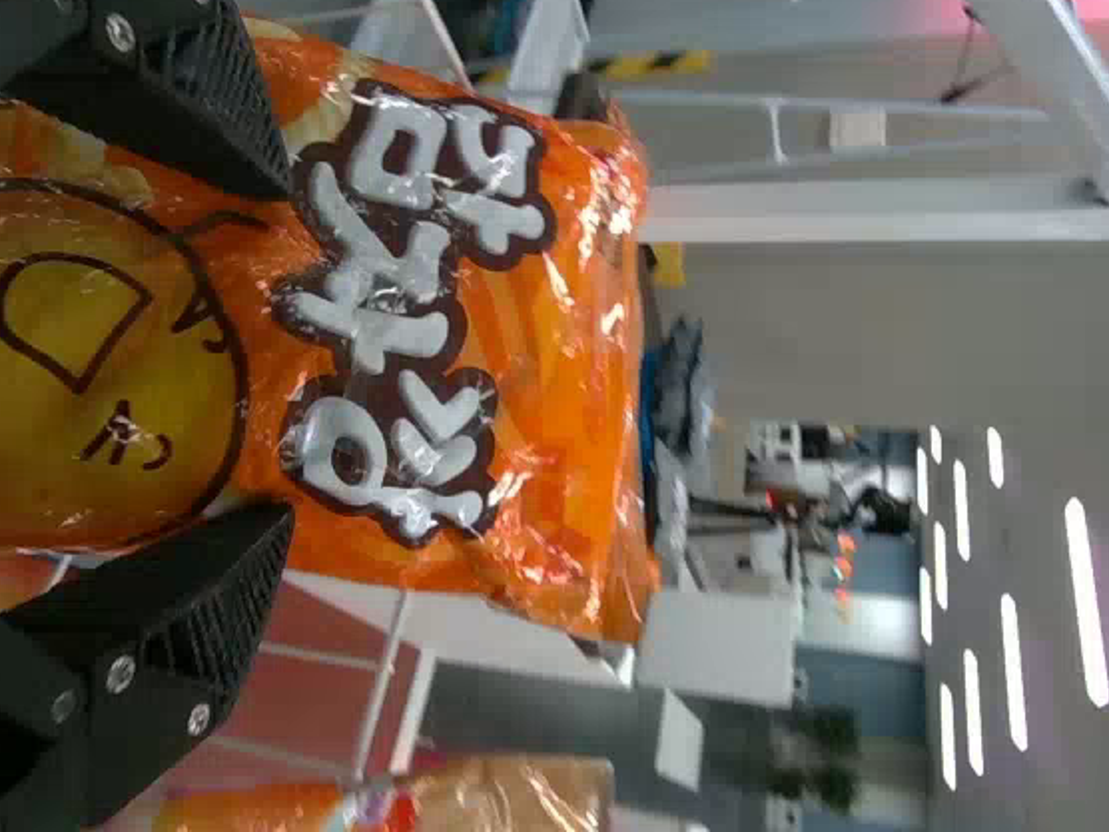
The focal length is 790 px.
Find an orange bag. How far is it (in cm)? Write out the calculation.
Pixel: (399, 352)
Edge pixels: (279, 495), (339, 48)
Apparent size = √((339 - 279)² + (495 - 48)²) = 451 px
Actual size ≈ 10.9 cm
Distance from the camera = focal length × actual size / apparent size = 790 × 10.9 / 451 = 19.1 cm
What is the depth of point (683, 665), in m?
4.452
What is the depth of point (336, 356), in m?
0.177
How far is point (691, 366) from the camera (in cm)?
140.5
